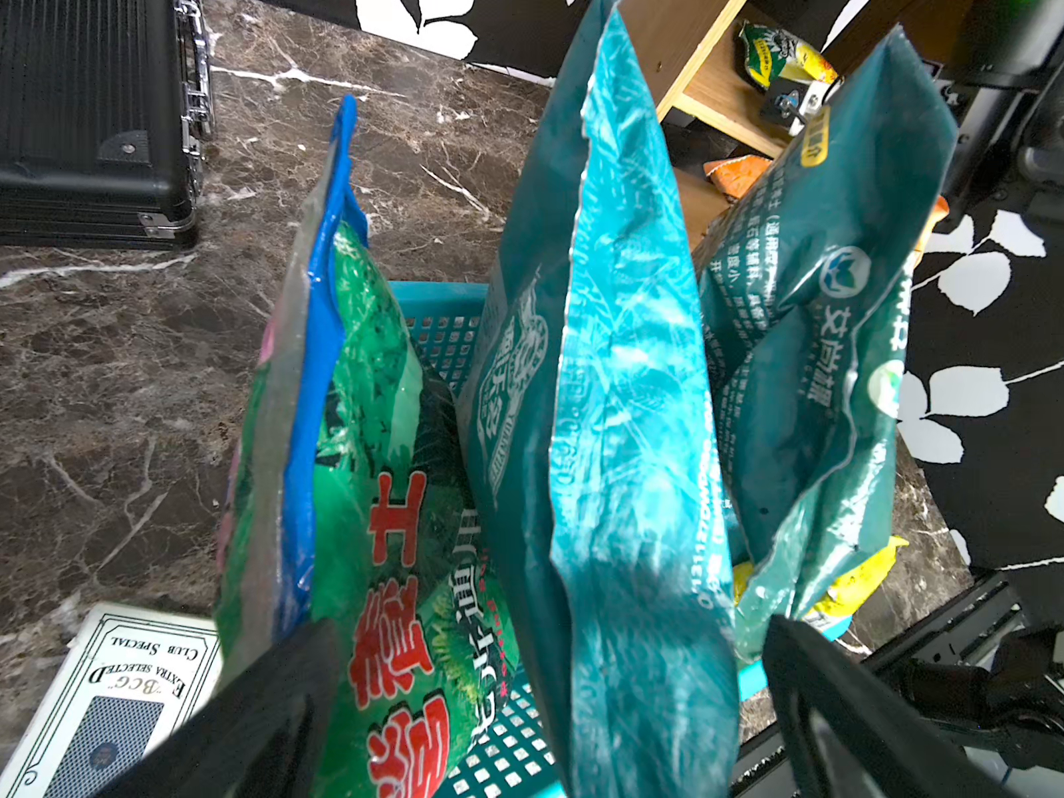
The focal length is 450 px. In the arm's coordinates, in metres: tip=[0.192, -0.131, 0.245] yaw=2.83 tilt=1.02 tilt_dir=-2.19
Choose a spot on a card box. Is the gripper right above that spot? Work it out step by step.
Card box: at (104, 698)
Where the gripper would land: (551, 640)
Offset right in the picture ≈ -0.127 m
Offset up in the picture ≈ -0.024 m
Picture right, in the arm's axes = (cos(yaw), sin(yaw)) = (cos(2.83), sin(2.83)) = (-0.952, 0.307)
Picture up, in the arm's axes = (-sin(yaw), cos(yaw)) = (-0.307, -0.952)
Move = offset right * picture right + offset up * picture up = -0.127 * (-0.952, 0.307) + (-0.024) * (-0.307, -0.952) = (0.128, -0.016) m
New position = tip + move = (0.192, -0.131) + (0.128, -0.016) = (0.320, -0.147) m
Length of the move = sqrt(0.128^2 + (-0.016)^2) = 0.129 m
Lined up (within 0.02 m)? 0.129 >= 0.02, so no
